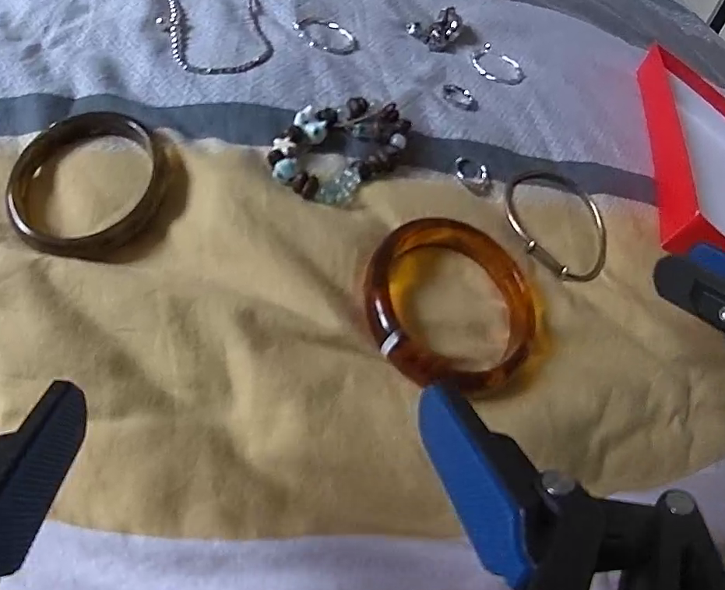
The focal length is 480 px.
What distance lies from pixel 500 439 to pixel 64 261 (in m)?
0.16

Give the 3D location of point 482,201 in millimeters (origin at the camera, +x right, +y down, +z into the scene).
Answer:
(62, -45, 235)

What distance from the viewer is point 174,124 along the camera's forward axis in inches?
7.96

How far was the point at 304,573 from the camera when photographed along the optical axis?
136 millimetres

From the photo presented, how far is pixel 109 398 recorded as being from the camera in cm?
14.4

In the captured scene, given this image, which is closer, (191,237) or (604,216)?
(191,237)

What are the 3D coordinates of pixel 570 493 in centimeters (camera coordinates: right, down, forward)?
(4.0, 3.7, 7.8)

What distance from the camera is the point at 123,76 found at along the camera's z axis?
0.21m

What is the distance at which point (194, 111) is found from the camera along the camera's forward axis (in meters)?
0.21

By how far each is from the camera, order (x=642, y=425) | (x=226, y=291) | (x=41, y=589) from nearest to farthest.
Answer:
(x=41, y=589) < (x=226, y=291) < (x=642, y=425)

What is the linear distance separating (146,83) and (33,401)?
16.8cm

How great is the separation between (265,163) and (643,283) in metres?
0.22

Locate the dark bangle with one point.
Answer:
(86,188)

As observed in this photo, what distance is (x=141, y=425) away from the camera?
0.14 meters

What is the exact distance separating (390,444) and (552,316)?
98 millimetres

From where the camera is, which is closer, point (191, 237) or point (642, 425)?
point (191, 237)

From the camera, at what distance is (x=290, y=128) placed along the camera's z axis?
213mm

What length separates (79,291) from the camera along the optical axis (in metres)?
0.15
